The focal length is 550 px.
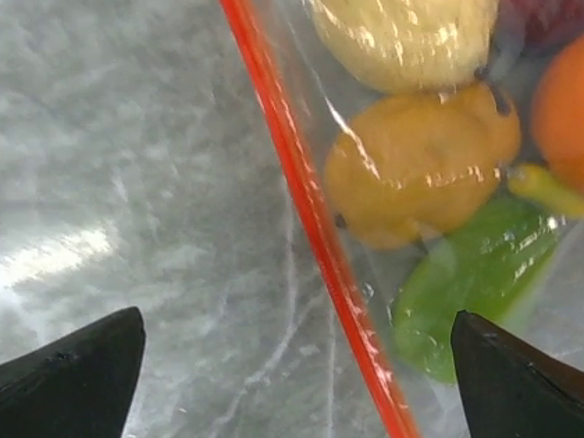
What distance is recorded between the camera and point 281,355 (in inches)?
10.24

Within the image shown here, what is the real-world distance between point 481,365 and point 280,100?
13.3 cm

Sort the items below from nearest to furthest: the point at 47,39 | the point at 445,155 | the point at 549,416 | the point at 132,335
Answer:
the point at 549,416
the point at 132,335
the point at 445,155
the point at 47,39

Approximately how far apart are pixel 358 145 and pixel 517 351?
122mm

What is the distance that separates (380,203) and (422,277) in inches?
1.53

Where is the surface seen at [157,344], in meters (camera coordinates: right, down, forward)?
(-0.062, 0.058, 0.251)

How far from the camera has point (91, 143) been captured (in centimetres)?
24.8

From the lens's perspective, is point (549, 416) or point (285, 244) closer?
point (549, 416)

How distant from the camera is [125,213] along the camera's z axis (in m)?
0.25

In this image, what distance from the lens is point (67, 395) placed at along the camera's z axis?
106mm

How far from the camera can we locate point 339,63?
0.24 m

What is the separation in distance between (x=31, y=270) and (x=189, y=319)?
7.2 centimetres

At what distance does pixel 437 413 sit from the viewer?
27.2 cm

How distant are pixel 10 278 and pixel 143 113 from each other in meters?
0.09

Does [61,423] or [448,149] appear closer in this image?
[61,423]

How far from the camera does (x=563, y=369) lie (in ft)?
0.33

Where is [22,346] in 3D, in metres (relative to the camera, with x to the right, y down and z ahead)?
(-0.119, 0.057, 0.242)

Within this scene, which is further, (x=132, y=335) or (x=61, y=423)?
(x=132, y=335)

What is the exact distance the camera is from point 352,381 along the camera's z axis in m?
0.27

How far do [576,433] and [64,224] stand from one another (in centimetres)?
22.3

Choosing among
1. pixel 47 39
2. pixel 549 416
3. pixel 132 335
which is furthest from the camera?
pixel 47 39

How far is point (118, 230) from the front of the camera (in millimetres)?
249

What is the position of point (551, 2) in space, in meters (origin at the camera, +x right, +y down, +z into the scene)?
(0.103, -0.086, 0.218)
